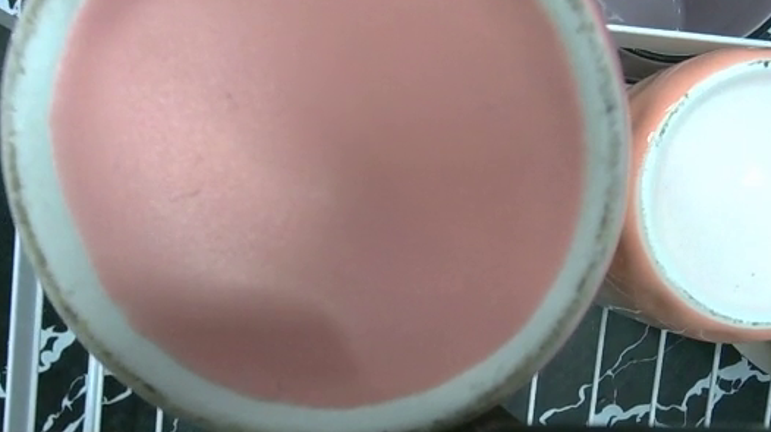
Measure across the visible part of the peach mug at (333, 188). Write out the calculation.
Physical span ≈ 6.1 cm
Opposite edges: (8, 188), (625, 188)
Span in the image = 625 - 8 = 617 px
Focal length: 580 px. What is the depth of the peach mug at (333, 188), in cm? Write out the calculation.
Depth = focal length · physical span / span in the image = 580 · 6.1 / 617 = 5.7 cm
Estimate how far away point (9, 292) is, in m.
0.279
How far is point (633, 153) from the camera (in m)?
0.153
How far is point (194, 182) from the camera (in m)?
0.056
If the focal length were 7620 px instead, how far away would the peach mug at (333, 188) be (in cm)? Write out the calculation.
Depth = focal length · physical span / span in the image = 7620 · 6.1 / 617 = 75.3 cm
